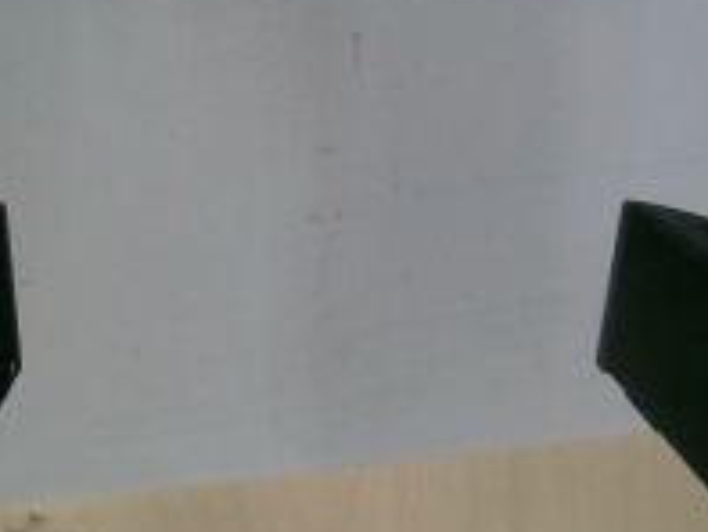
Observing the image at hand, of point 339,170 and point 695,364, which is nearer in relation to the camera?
point 695,364

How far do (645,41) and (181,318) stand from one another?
0.21m

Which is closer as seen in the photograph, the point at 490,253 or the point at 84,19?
the point at 84,19

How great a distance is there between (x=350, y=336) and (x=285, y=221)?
0.191 ft

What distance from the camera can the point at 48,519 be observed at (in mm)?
356

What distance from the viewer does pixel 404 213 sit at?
1.053 feet

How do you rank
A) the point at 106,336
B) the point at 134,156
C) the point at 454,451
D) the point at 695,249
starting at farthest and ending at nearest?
the point at 454,451 → the point at 106,336 → the point at 134,156 → the point at 695,249

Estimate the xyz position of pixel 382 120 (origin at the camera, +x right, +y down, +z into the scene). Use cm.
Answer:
(1.0, -5.7, 30.6)

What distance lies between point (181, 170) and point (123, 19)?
61 millimetres

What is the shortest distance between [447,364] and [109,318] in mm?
144

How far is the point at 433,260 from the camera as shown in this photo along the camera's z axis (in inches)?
13.01

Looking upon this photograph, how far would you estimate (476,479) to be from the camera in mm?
394

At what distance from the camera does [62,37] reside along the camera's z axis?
270 millimetres

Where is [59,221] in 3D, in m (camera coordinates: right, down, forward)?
(-0.116, -0.017, 0.293)

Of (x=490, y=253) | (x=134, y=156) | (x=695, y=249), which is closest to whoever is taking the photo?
(x=695, y=249)

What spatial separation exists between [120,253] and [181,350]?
0.05m

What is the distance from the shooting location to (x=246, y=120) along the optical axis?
0.29 m

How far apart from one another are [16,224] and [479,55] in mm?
192

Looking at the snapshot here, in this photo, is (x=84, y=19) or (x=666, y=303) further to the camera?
(x=84, y=19)

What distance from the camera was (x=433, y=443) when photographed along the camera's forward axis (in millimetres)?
360

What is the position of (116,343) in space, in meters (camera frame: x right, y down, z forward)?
(-0.098, 0.032, 0.315)

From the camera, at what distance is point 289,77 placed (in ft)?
0.96

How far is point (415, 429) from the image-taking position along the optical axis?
356 mm
